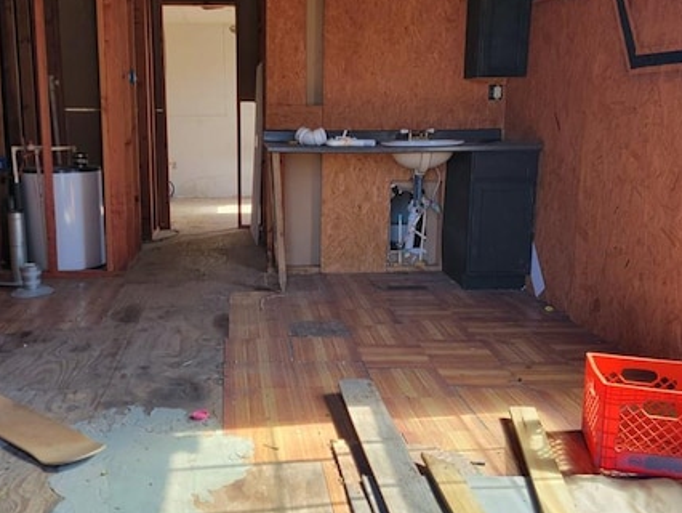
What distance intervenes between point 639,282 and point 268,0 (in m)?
3.09

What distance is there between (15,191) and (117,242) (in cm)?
83

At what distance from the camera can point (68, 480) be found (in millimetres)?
2238

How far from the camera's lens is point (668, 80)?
3.34 meters

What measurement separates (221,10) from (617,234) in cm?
691

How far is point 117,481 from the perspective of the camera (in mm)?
2240

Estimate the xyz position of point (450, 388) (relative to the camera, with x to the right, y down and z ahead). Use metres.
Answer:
(0.48, 0.59, 3.13)

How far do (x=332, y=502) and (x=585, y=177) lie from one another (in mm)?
2689

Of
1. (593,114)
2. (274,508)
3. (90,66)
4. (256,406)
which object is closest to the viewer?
(274,508)

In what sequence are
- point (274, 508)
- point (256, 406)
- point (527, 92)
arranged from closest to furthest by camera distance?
point (274, 508), point (256, 406), point (527, 92)

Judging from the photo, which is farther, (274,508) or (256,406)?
(256,406)

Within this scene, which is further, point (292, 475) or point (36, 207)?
point (36, 207)

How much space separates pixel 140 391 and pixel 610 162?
8.95 feet

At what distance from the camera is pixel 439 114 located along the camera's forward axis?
5.16 metres

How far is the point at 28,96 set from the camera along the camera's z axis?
574 centimetres

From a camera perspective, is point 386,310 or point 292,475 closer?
point 292,475

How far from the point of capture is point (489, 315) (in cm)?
428

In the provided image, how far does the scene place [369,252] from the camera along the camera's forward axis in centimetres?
531

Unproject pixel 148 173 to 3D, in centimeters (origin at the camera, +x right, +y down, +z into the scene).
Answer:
(-190, -81, 657)

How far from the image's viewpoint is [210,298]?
4.45 m

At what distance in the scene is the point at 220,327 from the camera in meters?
3.87

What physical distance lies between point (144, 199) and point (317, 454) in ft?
15.2

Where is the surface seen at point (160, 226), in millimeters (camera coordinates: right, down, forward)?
(-1877, -308, 6985)
